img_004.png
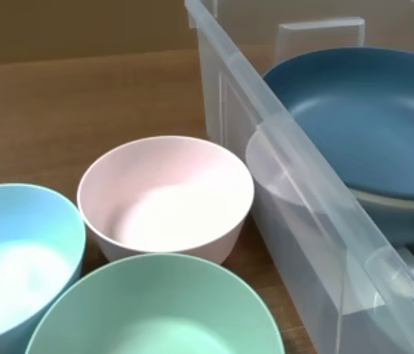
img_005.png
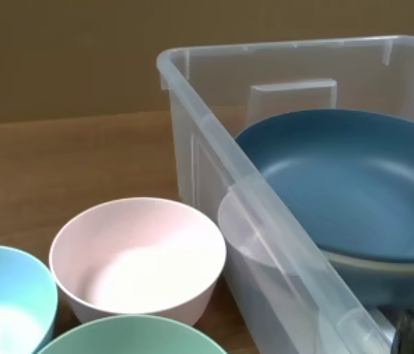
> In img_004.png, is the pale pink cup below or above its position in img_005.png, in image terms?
above
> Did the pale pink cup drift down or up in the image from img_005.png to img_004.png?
up
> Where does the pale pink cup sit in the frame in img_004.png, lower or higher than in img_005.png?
higher
